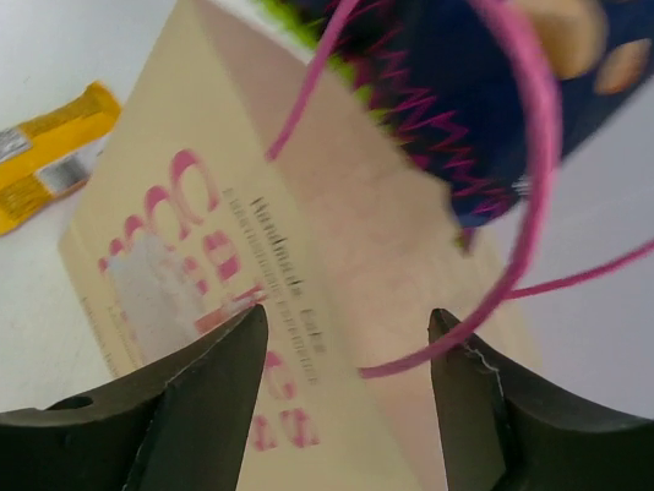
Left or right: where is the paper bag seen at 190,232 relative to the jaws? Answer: left
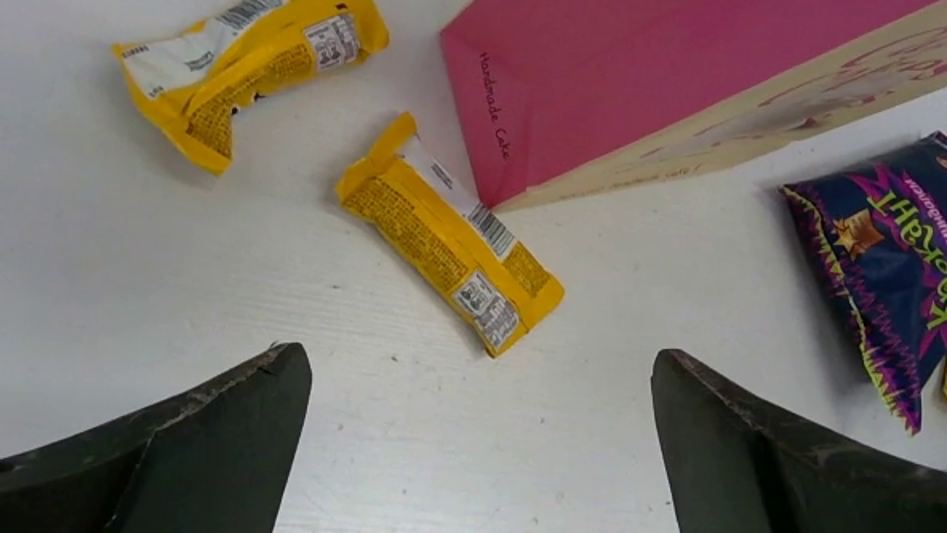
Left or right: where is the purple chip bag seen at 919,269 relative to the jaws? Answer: right
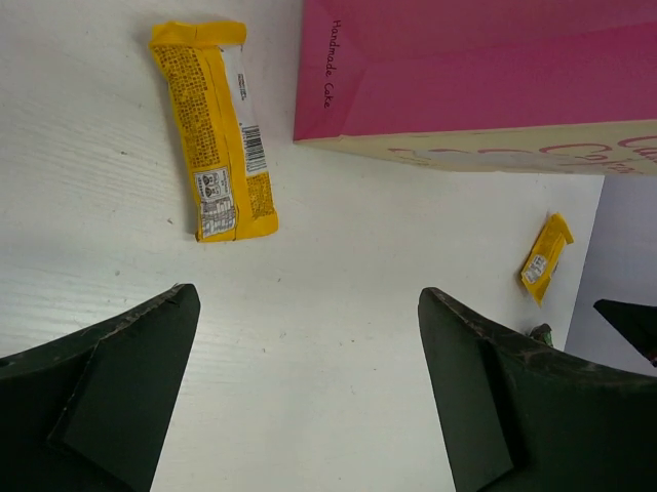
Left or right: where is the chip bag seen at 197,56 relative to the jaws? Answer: left
